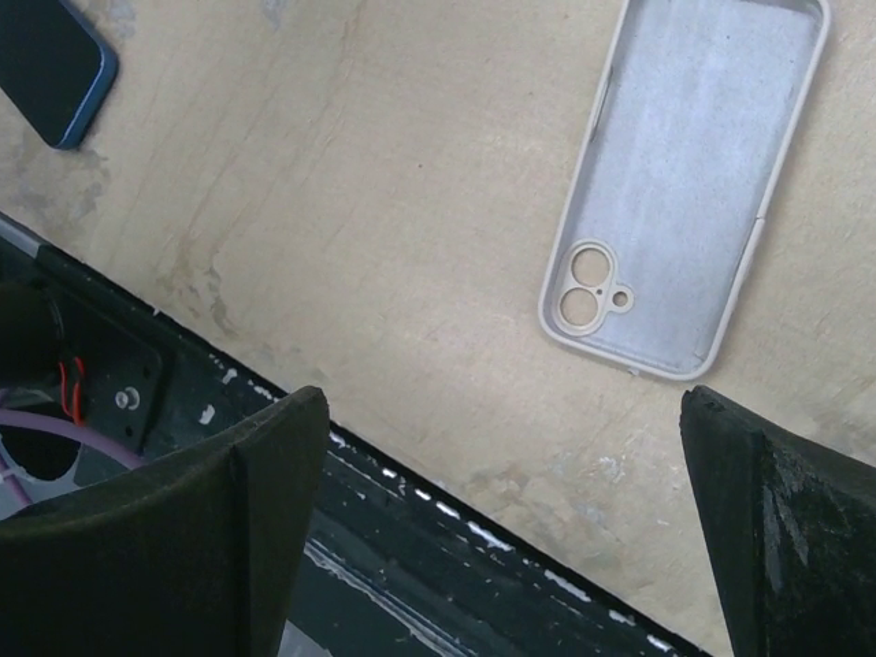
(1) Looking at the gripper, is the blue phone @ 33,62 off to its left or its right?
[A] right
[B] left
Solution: B
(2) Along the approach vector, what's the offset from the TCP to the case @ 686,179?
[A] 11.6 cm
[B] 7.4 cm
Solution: A
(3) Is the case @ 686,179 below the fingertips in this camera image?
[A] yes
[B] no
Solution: B
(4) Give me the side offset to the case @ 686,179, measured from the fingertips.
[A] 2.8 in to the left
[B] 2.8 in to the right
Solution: B
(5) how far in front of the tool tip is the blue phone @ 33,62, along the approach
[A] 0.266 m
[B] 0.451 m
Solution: A
